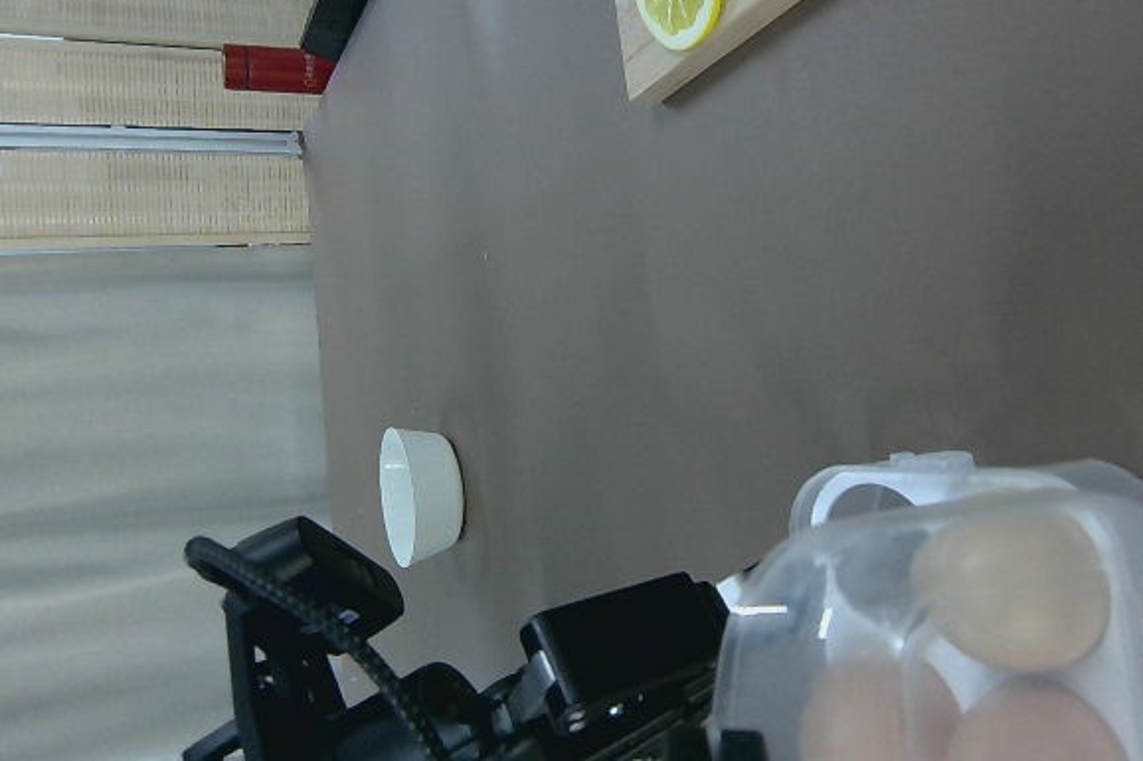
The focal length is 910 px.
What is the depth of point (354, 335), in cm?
114.3
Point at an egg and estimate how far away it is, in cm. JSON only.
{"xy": [1013, 588], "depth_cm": 21.0}
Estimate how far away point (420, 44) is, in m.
0.81
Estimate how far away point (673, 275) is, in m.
0.44
